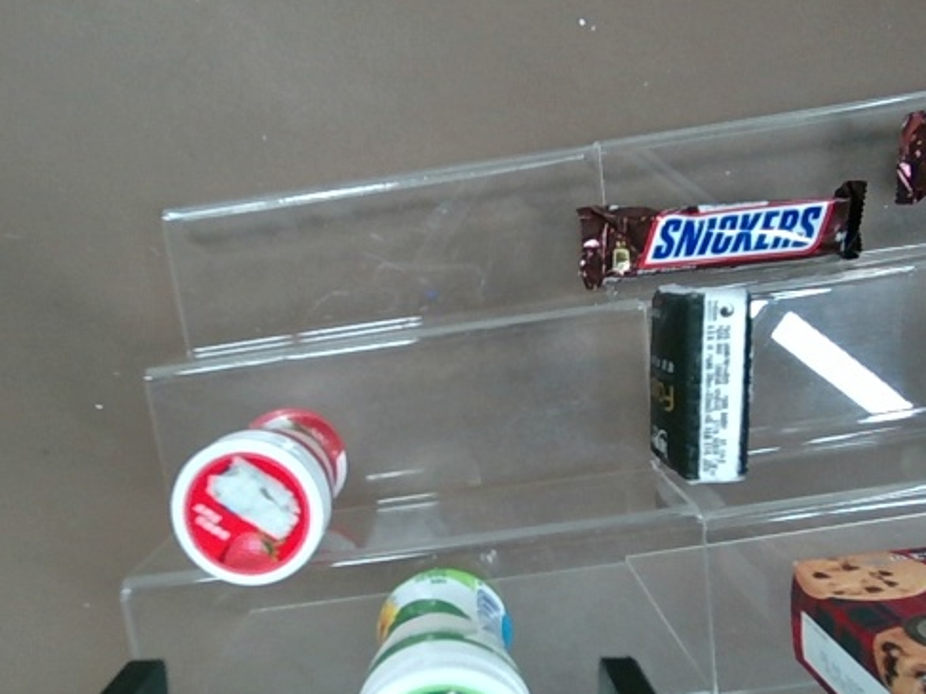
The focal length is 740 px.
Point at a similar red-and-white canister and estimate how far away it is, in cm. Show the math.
Position in the image: (253, 497)
Edge pixels: (227, 436), (304, 563)
Apparent size = √((304 - 227)² + (563 - 436)²) = 149 px
Actual size ≈ 5.3 cm
Depth = focal length · actual size / apparent size = 740 · 5.3 / 149 = 26.3 cm
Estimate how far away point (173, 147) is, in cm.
40.6
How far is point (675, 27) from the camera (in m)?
0.394
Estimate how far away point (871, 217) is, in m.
0.405
